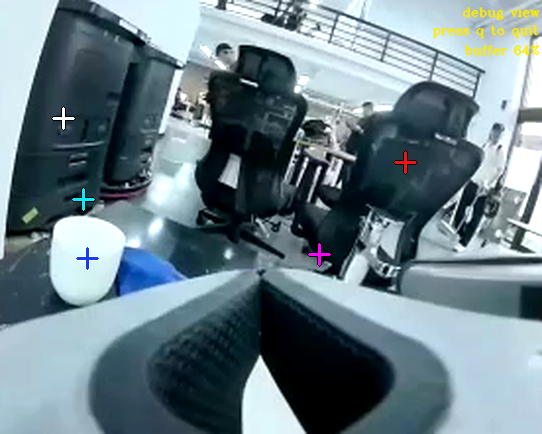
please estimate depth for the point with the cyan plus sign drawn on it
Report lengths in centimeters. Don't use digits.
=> one hundred twenty-six centimetres
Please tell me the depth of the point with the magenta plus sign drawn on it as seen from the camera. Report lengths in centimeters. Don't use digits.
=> one hundred twenty-five centimetres
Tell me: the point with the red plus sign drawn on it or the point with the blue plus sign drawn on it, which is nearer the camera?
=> the point with the blue plus sign drawn on it
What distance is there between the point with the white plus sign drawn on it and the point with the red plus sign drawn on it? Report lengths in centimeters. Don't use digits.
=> one hundred twenty-six centimetres
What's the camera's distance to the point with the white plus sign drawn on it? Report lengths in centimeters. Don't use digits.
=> ninety-one centimetres
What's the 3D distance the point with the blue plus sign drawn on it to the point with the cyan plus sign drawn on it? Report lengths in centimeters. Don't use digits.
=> one hundred nineteen centimetres
